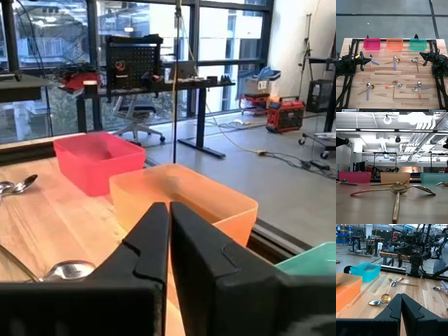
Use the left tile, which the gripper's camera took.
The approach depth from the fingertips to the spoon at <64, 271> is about 20 cm.
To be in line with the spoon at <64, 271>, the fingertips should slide 10 cm left.
